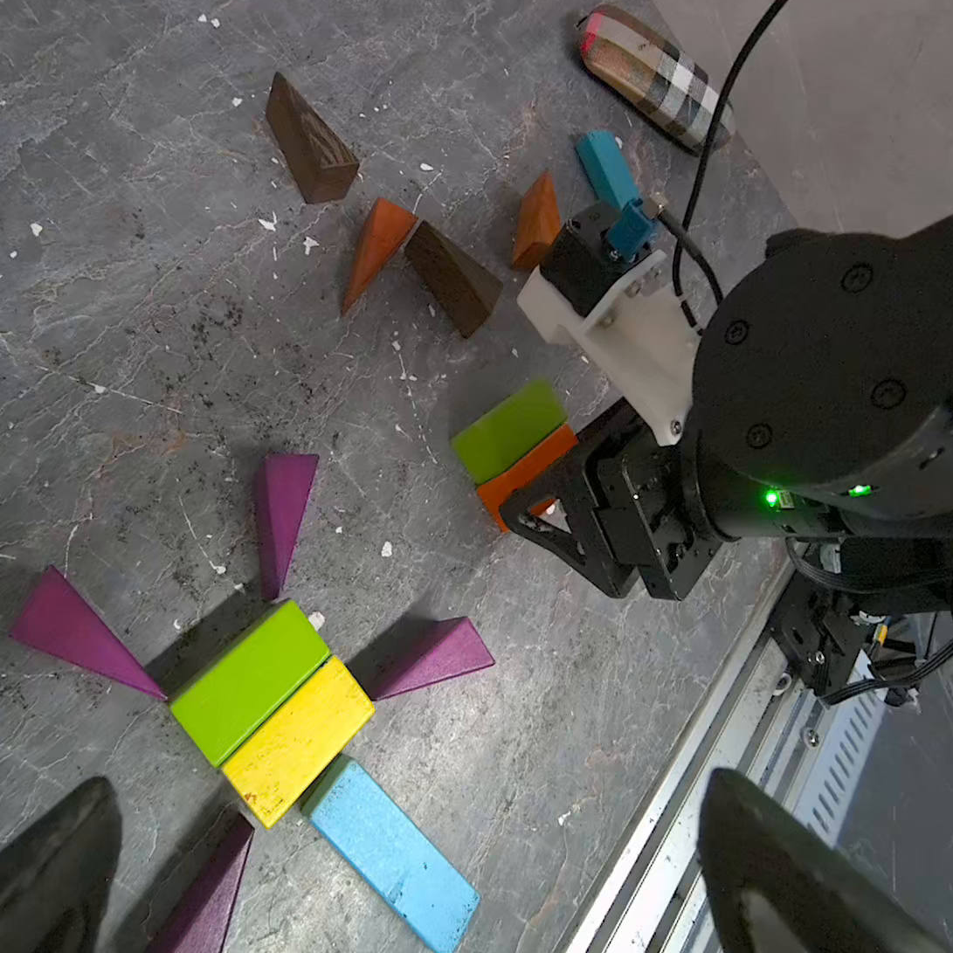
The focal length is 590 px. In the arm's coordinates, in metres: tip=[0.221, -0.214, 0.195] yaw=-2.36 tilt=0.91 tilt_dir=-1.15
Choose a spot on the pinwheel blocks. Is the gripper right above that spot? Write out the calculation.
Pinwheel blocks: at (272, 707)
Where the gripper would land: (250, 759)
Gap right in the picture ≈ 0.008 m
Gap up in the picture ≈ 0.018 m
Picture right, in the arm's axes = (cos(yaw), sin(yaw)) = (cos(-2.36), sin(-2.36)) = (-0.710, -0.704)
Picture up, in the arm's axes = (-sin(yaw), cos(yaw)) = (0.704, -0.710)
Move = gap right * picture right + gap up * picture up = 0.008 * (-0.710, -0.704) + 0.018 * (0.704, -0.710) = (0.007, -0.018) m
Goal = tip + move = (0.221, -0.214) + (0.007, -0.018) = (0.228, -0.232) m
Length of the move = sqrt(0.007^2 + (-0.018)^2) = 0.019 m
Lined up (within 0.02 m)? 0.019 < 0.02, so yes
